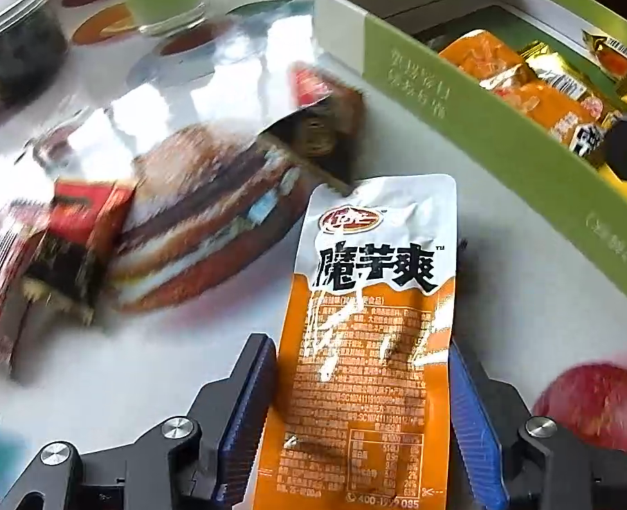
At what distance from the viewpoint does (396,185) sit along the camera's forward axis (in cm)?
14.7

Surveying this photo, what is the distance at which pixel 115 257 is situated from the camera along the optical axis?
152 millimetres

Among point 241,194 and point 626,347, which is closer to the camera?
point 626,347

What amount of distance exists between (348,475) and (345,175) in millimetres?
101

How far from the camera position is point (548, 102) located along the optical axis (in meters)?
0.153

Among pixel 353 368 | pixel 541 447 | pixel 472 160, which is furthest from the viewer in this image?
pixel 472 160

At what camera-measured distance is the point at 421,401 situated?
11.1cm

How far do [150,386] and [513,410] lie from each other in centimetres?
10.7

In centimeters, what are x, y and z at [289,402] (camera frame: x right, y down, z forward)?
(-0.7, 4.2, 11.7)

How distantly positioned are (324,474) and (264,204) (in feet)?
0.322

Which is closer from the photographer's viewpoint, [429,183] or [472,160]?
[429,183]

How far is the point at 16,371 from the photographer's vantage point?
0.129m

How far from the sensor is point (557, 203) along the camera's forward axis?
0.137m

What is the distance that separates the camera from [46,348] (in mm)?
134

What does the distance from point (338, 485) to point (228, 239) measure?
0.092 m

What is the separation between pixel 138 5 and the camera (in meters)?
0.219

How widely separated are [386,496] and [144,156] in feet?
0.538

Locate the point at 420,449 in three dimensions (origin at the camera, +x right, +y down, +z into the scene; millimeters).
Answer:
(28, 53, 105)

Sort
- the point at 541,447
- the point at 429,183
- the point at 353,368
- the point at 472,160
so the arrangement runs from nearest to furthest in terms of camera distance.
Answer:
the point at 541,447, the point at 353,368, the point at 429,183, the point at 472,160

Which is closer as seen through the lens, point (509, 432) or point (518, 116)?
point (509, 432)

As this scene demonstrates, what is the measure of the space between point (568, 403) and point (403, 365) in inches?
2.33

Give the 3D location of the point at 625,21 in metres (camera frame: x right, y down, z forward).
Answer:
(0.180, -0.137, 0.170)

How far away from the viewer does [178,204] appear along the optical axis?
163 mm
